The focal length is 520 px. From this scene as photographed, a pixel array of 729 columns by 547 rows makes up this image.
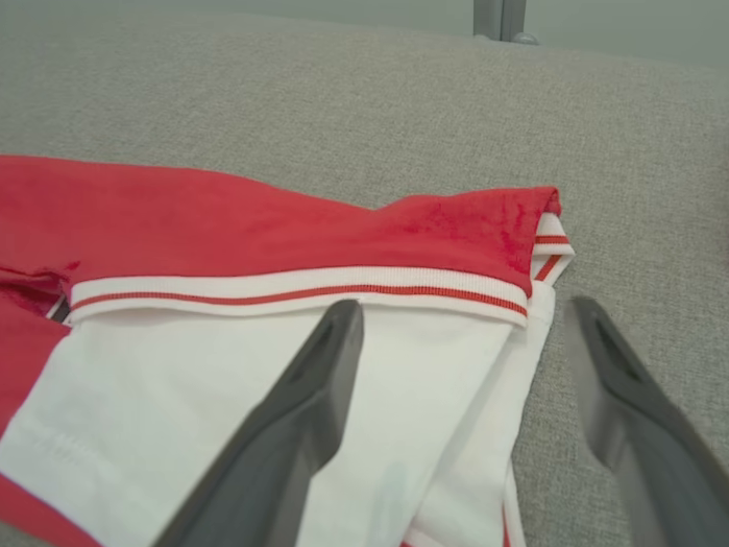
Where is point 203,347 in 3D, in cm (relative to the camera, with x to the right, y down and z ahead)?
(-5.2, 2.4, 18.0)

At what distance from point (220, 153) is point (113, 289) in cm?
12.1

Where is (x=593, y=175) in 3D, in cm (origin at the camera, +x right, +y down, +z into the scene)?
(11.3, -4.8, 24.0)

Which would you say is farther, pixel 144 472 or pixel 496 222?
pixel 496 222

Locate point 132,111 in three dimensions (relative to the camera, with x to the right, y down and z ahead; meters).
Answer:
(-0.136, -0.097, 0.329)

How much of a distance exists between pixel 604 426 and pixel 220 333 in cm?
13.6

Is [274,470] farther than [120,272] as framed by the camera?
No

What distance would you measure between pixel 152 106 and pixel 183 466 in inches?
9.63

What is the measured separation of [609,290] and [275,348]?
0.128 meters

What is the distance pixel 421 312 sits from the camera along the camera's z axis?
0.181 m

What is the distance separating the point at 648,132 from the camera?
0.264m

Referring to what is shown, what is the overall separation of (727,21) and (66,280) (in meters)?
0.704

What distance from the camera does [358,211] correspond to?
0.227m

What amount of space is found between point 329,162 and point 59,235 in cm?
12.1

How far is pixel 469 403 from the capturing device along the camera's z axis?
157 millimetres

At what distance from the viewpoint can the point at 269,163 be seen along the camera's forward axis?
27.3cm

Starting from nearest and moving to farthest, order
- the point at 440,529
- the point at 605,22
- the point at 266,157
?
1. the point at 440,529
2. the point at 266,157
3. the point at 605,22

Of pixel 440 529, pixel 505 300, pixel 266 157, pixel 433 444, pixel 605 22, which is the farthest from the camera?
pixel 605 22

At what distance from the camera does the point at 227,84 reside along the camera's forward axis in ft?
1.120

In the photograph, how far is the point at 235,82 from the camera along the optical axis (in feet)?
1.117

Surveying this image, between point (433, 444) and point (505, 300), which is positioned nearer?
point (433, 444)

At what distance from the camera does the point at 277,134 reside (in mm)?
292

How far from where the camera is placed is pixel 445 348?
172 mm
